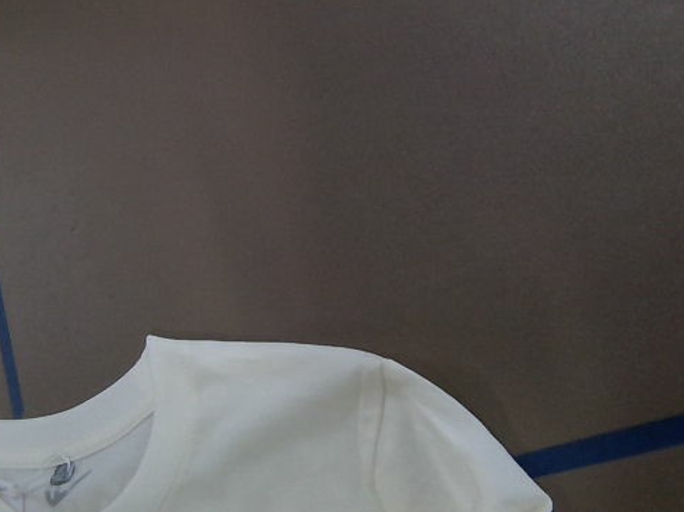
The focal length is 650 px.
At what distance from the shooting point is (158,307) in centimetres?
34.2

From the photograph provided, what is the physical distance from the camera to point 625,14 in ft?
0.848

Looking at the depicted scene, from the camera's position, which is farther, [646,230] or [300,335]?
[300,335]

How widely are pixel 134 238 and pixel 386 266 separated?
0.150 meters

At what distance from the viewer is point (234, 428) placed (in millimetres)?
309

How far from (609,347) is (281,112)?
18.4 cm

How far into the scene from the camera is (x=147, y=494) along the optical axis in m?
0.326

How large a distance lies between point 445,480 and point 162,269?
0.181 meters

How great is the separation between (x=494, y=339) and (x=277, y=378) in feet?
0.338

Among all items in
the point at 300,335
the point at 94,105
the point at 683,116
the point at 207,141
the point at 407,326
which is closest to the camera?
the point at 683,116

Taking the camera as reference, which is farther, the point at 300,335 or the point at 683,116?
the point at 300,335

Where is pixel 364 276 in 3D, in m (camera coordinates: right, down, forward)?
(0.010, 0.009, 0.293)

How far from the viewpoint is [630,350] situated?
0.799ft

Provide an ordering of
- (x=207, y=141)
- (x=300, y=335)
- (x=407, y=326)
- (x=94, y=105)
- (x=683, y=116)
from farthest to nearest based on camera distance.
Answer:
(x=94, y=105), (x=207, y=141), (x=300, y=335), (x=407, y=326), (x=683, y=116)

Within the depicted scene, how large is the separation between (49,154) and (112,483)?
19.9 centimetres

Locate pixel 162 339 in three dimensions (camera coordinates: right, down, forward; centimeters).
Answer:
(-9.4, 4.4, 33.4)

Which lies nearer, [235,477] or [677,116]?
[677,116]

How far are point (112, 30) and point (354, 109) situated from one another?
0.171 meters

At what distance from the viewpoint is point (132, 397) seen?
34.0 cm

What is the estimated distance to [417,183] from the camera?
11.31 inches

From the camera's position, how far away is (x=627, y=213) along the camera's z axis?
250 millimetres

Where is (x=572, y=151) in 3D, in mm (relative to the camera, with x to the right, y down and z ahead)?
(91, -41, 261)

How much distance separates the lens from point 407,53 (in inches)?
11.67
